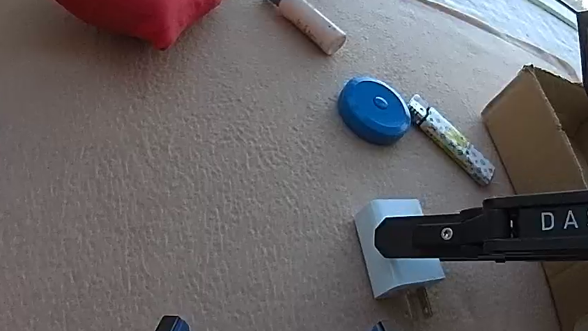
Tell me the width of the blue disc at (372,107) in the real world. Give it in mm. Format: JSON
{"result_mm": 48}
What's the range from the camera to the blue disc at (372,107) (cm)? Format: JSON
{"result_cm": 26.0}
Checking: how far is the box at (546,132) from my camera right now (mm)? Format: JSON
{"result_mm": 263}
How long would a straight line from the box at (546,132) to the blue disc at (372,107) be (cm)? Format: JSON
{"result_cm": 13.5}
